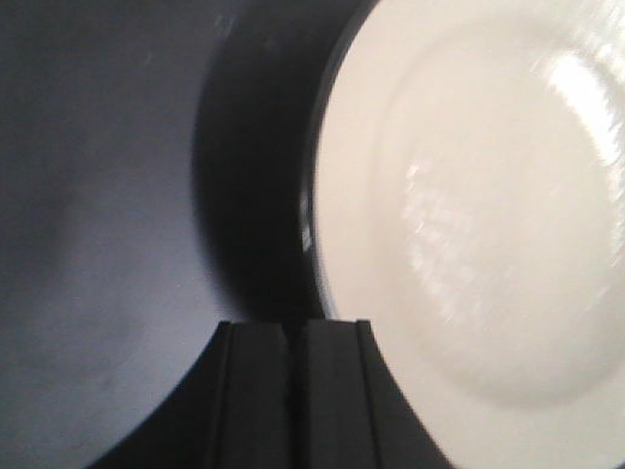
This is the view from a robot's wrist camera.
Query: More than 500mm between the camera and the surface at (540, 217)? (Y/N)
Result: N
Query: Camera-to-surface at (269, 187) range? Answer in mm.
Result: Close to 225mm.
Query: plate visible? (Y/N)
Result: Y
